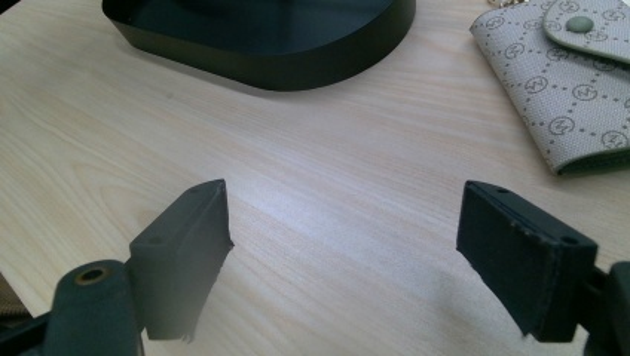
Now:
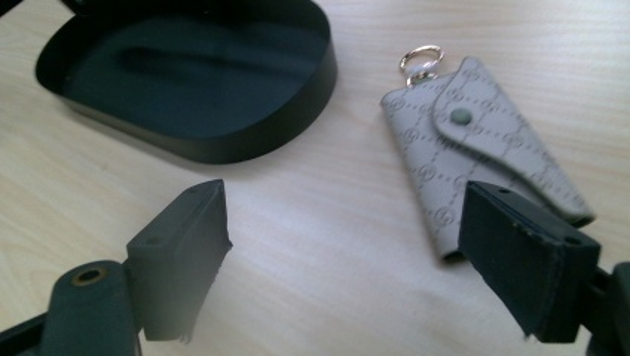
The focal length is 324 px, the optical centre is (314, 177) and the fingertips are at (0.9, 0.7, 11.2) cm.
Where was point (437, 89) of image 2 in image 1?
[543, 6]
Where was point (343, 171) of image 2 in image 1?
[429, 95]
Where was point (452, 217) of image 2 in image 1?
[573, 124]
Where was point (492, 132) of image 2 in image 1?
[620, 39]
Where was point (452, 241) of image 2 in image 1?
[573, 149]
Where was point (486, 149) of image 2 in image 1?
[615, 53]
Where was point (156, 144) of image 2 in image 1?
[224, 72]
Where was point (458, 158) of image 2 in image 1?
[575, 68]
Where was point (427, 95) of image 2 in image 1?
[531, 12]
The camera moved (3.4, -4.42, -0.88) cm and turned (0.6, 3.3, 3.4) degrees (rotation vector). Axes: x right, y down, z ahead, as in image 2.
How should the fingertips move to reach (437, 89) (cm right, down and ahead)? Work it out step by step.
Same point in image 1: (543, 6)
Lens distortion: small
Without the rotation = (543, 6) rotated by (-0.6, -3.3, -3.4) degrees = (505, 4)
Disparity in y = 4 - 89 = -85 px
Pixels from centre = 4 - 177 = -173 px
Depth = (focal length * move down - pixels from centre * move ahead) / disparity = (324 * (-4.42) - (-173) * (-0.88)) / (-85) = (-1432.08 - 152.24) / (-85) = -1584.32 / (-85) = 18.6 cm
Right of the camera = (x - centre x) * depth / focal length = (437 - 314) * 18.6 / 324 = 7.1 cm
Down from the camera = (y - centre y) * depth / focal length = (89 - 177) * 18.6 / 324 = -5.1 cm
Offset = (right, down, depth) - fingertips = (7.1, -5.1, 18.6) - (0.9, 0.7, 11.2) = (6.2, -5.8, 7.4) cm
Between the fingers? no
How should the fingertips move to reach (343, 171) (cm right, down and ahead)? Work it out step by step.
Same point in image 1: (429, 95)
Lens distortion: small
Without the rotation = (429, 95) rotated by (-0.6, -3.3, -3.4) degrees = (403, 94)
Disparity in y = 94 - 171 = -77 px
Pixels from centre = 94 - 177 = -83 px
Depth = (focal length * move down - pixels from centre * move ahead) / disparity = (324 * (-4.42) - (-83) * (-0.88)) / (-77) = (-1432.08 - 73.04) / (-77) = -1505.12 / (-77) = 19.5 cm
Right of the camera = (x - centre x) * depth / focal length = (343 - 314) * 19.5 / 324 = 1.7 cm
Down from the camera = (y - centre y) * depth / focal length = (171 - 177) * 19.5 / 324 = -0.4 cm
Offset = (right, down, depth) - fingertips = (1.7, -0.4, 19.5) - (0.9, 0.7, 11.2) = (0.8, -1.1, 8.3) cm
Between the fingers? no
